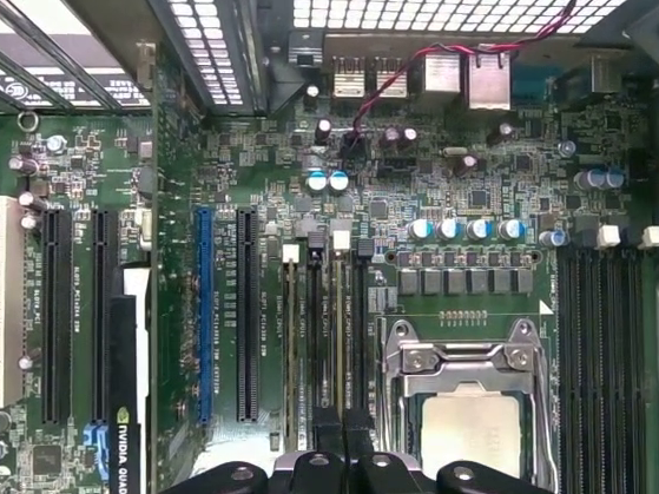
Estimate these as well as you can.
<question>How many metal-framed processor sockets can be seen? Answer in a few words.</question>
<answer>One</answer>
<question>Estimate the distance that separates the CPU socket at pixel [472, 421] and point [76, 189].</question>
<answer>199 mm</answer>
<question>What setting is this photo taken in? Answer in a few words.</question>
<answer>Inside an open computer case</answer>
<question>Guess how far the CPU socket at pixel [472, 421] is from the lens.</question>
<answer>203 mm</answer>
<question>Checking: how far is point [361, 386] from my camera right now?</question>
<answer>205 mm</answer>
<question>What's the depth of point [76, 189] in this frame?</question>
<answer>199 mm</answer>
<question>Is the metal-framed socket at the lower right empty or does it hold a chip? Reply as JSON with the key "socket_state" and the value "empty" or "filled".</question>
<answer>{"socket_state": "filled"}</answer>
